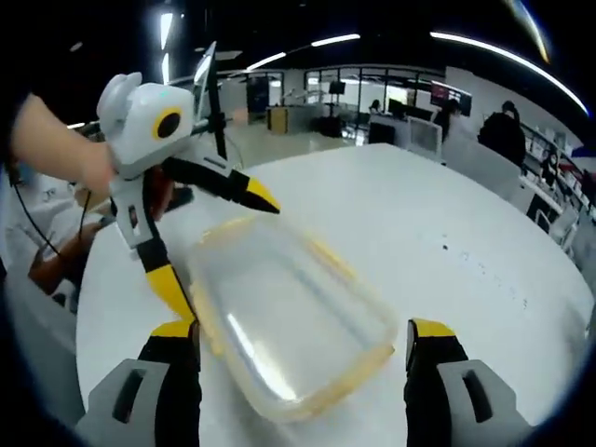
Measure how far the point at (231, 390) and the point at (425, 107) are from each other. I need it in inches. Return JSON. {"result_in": 199.1}
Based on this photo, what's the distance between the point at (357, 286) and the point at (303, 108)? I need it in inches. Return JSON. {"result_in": 187.6}
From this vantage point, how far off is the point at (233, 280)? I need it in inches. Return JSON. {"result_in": 8.9}
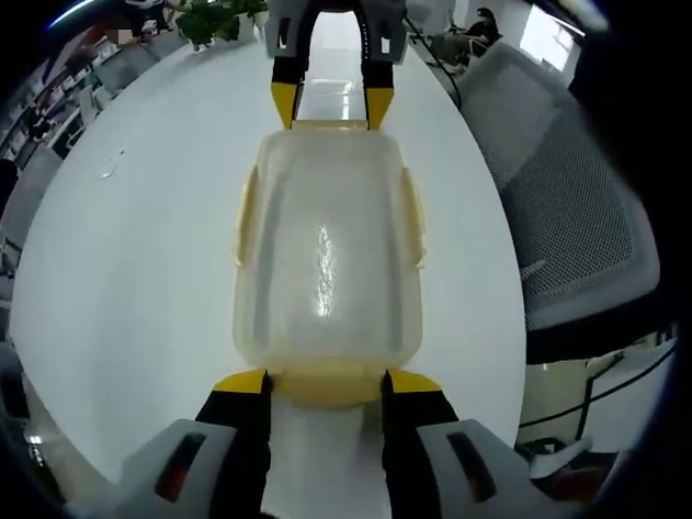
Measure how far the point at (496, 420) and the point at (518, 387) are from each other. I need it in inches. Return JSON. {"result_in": 1.4}
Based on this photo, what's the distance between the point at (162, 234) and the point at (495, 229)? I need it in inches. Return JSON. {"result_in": 13.2}
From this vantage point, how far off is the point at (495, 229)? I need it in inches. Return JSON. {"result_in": 7.9}
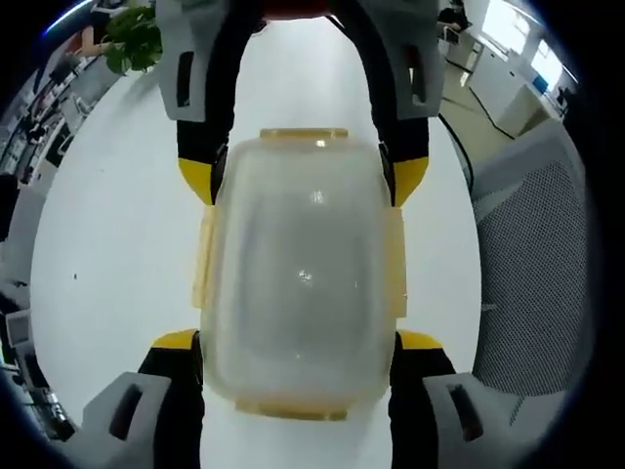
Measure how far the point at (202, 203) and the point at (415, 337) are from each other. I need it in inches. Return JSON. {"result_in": 8.6}
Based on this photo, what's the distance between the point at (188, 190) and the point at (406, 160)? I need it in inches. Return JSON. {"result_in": 8.5}
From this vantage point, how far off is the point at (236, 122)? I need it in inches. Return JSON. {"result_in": 9.1}
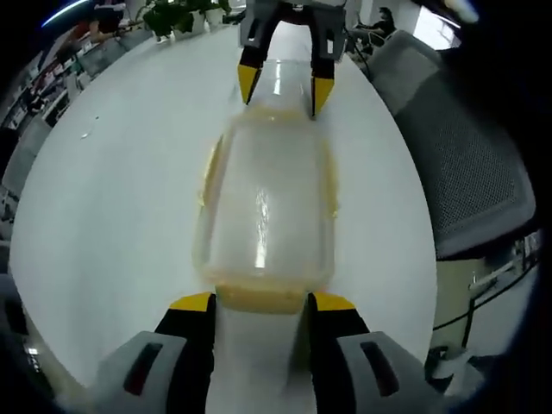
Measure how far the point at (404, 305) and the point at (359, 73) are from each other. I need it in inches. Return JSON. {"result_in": 16.6}
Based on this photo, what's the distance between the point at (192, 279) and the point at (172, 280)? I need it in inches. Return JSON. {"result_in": 0.7}
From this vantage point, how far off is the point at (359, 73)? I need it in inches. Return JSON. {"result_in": 11.0}
